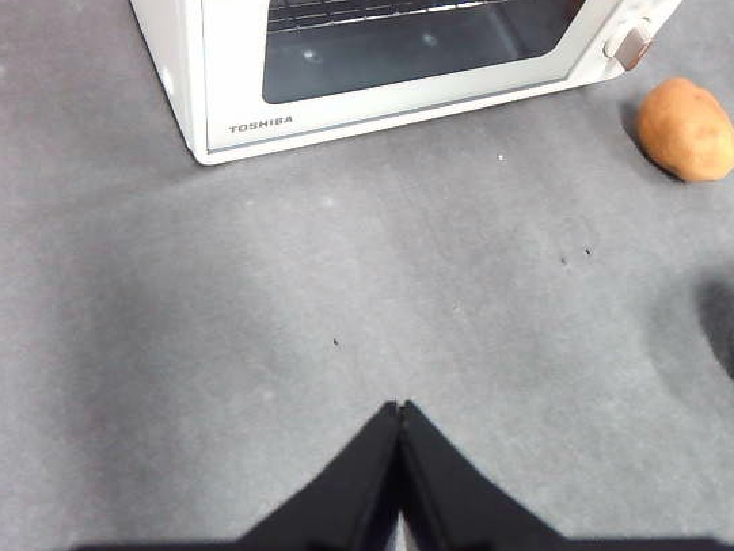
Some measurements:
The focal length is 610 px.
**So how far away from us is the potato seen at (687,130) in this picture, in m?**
0.506 metres

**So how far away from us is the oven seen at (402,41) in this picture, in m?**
0.485 metres

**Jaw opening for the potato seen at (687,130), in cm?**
9.6 centimetres

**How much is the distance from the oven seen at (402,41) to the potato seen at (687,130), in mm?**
243 millimetres

